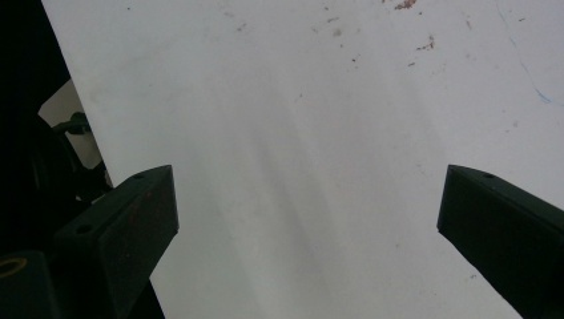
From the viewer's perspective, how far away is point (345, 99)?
0.203m

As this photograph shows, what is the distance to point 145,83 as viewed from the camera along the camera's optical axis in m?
0.201

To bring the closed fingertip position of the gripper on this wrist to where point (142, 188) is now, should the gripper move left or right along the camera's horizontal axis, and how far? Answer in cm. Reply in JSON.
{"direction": "left", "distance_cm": 4.6}

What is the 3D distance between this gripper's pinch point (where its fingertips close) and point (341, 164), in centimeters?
9.5

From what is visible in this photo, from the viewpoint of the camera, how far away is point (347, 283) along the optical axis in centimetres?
19.9

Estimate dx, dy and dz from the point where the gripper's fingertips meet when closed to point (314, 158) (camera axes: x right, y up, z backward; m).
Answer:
(0.014, 0.007, -0.089)

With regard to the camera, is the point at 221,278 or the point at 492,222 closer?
the point at 492,222

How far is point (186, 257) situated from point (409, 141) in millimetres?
173

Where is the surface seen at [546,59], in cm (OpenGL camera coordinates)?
(19.0, 7.2, -20.7)

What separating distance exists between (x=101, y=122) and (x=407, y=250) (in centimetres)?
23.0

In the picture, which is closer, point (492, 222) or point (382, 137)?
point (492, 222)

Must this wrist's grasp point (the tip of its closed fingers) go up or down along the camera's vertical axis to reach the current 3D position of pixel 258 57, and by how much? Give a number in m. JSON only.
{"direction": "up", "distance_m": 0.078}

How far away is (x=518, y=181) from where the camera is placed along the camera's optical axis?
0.668 ft

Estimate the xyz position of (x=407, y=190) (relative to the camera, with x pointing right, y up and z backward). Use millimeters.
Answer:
(88, -22, -202)

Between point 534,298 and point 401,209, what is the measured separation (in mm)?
139

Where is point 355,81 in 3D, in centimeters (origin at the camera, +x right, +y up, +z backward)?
(5.2, 5.4, -20.4)

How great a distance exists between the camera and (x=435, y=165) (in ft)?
0.665

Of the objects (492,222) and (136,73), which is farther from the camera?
(136,73)

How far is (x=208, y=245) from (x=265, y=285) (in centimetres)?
4.8

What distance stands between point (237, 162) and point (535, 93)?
0.218 m

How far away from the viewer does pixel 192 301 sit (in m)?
0.196

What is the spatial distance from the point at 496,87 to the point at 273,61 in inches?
6.34

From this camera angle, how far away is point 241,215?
0.199 metres

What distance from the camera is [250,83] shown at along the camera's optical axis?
20.2cm

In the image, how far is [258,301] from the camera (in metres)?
0.197
